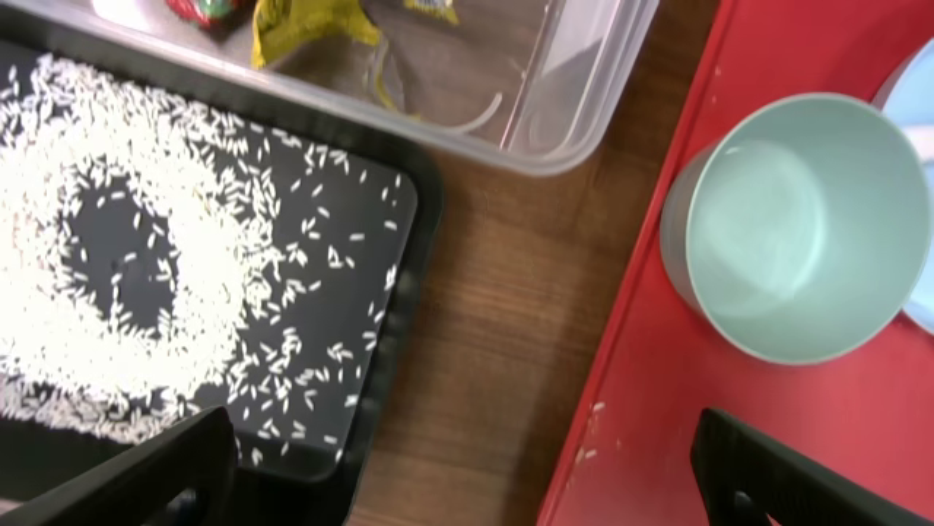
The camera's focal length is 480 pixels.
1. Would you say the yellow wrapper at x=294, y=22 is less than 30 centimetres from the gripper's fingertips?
Yes.
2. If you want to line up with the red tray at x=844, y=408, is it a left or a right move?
Right.
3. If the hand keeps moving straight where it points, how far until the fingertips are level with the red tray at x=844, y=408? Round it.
Around 14 centimetres.
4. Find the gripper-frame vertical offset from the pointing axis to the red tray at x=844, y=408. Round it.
Down by 12 centimetres.
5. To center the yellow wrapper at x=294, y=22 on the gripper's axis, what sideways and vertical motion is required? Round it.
Left by 7 centimetres / up by 8 centimetres.
